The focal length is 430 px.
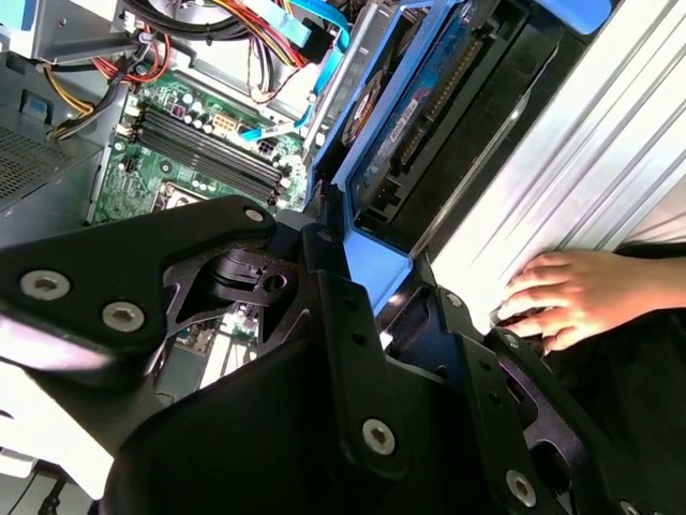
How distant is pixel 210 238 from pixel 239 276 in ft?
0.05

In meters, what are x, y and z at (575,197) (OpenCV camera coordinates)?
(0.245, -0.060, 0.442)

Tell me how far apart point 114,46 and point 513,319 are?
0.47 metres

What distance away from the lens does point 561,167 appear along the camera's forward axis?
16.78 inches

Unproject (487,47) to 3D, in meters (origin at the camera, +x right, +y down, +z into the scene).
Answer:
(0.041, -0.058, 0.118)

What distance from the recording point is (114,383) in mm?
64

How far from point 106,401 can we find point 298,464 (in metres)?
0.03

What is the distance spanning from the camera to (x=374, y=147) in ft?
0.50

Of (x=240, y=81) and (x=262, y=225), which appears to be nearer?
(x=262, y=225)

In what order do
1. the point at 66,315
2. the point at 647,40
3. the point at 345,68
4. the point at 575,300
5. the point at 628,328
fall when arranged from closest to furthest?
1. the point at 66,315
2. the point at 345,68
3. the point at 647,40
4. the point at 575,300
5. the point at 628,328

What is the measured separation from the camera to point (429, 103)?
0.416 ft

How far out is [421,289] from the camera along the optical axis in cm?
13.2

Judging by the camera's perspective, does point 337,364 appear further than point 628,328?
No

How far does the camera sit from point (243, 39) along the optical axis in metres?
0.32

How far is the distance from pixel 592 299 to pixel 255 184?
365mm

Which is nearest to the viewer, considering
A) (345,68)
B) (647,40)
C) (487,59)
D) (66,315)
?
(66,315)

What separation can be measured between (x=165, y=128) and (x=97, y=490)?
36.6 centimetres

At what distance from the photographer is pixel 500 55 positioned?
0.12 metres

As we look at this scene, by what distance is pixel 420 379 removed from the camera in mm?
90

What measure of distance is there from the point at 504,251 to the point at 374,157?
14.49 inches

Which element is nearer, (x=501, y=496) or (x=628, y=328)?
(x=501, y=496)

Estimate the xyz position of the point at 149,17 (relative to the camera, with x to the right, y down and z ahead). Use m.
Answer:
(-0.124, -0.153, 0.271)

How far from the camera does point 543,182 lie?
434mm
